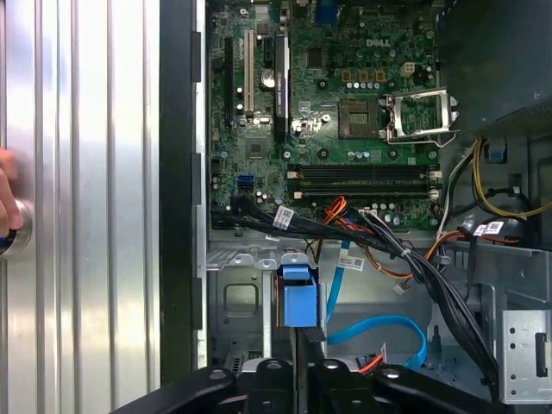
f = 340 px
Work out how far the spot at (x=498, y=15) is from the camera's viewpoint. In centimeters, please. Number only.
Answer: 28.3
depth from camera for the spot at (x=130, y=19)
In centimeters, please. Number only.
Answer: 38.3
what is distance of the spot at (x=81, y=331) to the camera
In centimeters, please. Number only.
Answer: 37.5
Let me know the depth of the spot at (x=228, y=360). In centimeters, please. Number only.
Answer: 35.7
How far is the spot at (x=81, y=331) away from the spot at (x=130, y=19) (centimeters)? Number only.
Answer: 35.4
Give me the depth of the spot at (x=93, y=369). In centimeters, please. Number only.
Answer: 37.4
